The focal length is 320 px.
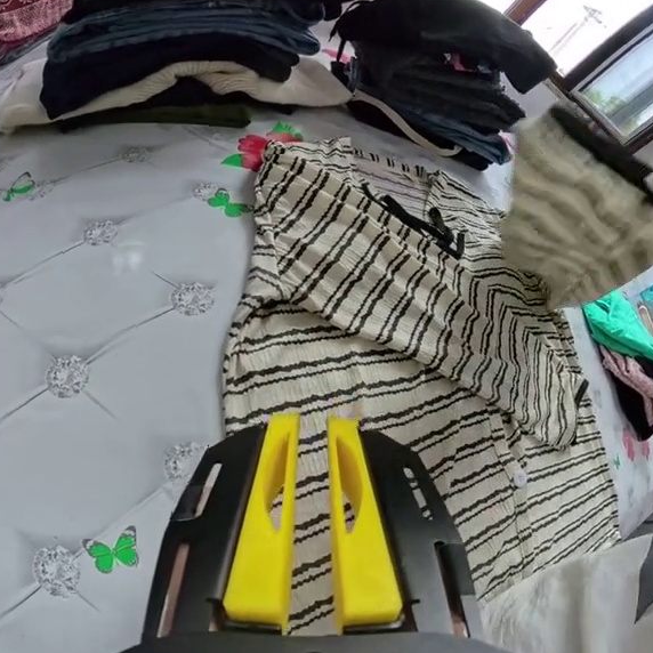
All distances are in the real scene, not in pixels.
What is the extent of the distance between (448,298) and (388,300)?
0.298 feet

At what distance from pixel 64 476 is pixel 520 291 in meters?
0.610

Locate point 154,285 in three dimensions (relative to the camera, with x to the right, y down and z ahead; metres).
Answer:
(-0.149, -0.043, 0.265)

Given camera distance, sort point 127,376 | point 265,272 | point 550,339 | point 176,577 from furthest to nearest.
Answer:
point 550,339 > point 265,272 > point 127,376 > point 176,577

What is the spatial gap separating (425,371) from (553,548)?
29.1 cm

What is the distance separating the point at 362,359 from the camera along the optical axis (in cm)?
30.0

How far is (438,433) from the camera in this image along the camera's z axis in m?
0.291

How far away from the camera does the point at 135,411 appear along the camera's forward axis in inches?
8.18

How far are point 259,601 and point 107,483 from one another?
19.3 cm

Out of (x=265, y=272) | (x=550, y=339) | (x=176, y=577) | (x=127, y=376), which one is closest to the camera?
(x=176, y=577)

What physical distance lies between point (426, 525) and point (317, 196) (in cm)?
34.2

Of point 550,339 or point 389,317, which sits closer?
point 389,317

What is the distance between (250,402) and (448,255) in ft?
1.051

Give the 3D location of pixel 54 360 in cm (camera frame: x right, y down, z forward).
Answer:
(-21.4, 1.1, 20.1)

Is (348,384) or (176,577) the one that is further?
(348,384)

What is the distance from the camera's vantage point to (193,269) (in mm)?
288

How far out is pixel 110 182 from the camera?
309 millimetres

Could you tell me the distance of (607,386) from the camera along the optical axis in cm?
55.0

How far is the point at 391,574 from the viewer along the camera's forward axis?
0.183 feet

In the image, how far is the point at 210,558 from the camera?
57 mm

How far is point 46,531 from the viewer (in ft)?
0.447

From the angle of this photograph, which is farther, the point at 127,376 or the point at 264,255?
the point at 264,255

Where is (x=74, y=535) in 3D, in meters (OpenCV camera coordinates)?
(-0.174, 0.127, 0.144)
